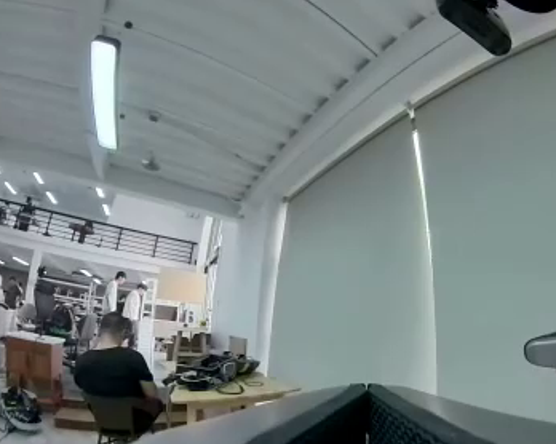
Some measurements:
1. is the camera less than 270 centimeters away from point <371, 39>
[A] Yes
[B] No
[A]
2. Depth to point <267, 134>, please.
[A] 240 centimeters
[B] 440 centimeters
[A]
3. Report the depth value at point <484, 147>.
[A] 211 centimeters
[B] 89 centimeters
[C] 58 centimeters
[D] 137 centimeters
[B]
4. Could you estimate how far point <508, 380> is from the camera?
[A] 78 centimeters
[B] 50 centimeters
[B]
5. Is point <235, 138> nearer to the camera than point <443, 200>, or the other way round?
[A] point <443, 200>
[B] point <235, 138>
[A]
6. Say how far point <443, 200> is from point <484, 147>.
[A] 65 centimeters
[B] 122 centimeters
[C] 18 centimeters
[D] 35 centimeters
[D]
